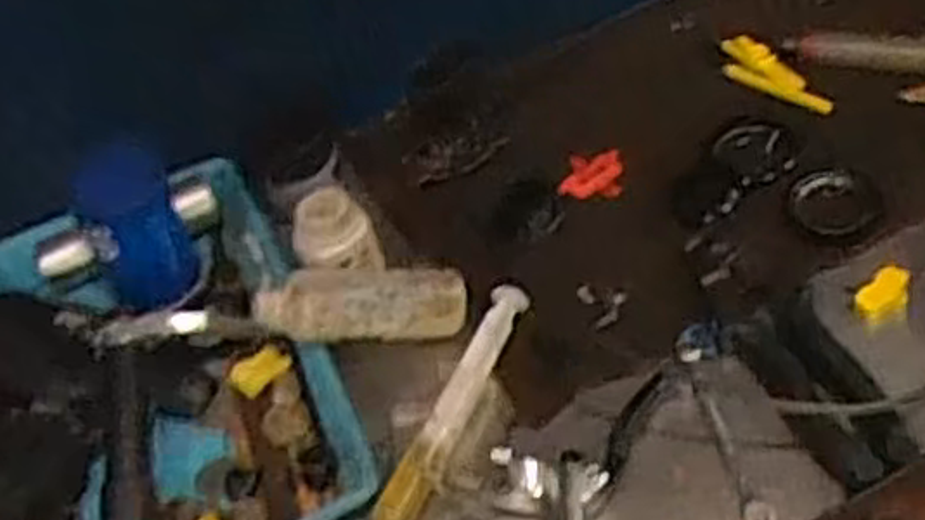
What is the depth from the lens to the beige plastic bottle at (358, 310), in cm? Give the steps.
Edges: (250, 307), (468, 304)
Real size parallel to the image plane ~ 12.0 cm
Apparent size = sqrt((468 - 250)**2 + (307 - 304)**2) = 218 px
Focal length ~ 1170 px
Depth = focal length * real size / apparent size = 1170 * 12.0 / 218 = 64.4 cm
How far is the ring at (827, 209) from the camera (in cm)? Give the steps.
Edges: (786, 205), (880, 205)
Real size parallel to the image plane ~ 5.7 cm
Apparent size = 880 - 786 = 94 px
Depth = focal length * real size / apparent size = 1170 * 5.7 / 94 = 70.9 cm
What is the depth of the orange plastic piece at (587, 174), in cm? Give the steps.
Edges: (557, 188), (622, 188)
Real size parallel to the image plane ~ 4.2 cm
Apparent size = 622 - 557 = 65 px
Depth = focal length * real size / apparent size = 1170 * 4.2 / 65 = 75.6 cm
